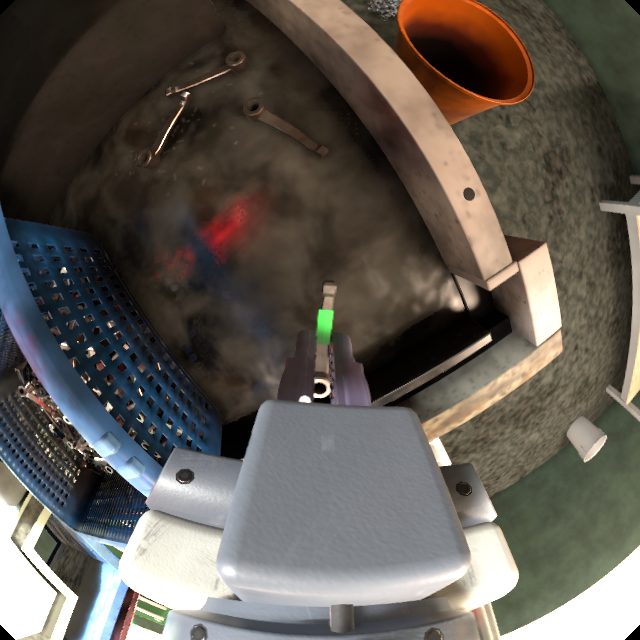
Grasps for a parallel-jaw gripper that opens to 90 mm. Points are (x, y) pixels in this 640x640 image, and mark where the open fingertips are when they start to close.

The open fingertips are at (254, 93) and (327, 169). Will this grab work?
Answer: Yes

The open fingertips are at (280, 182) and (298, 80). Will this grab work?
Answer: No

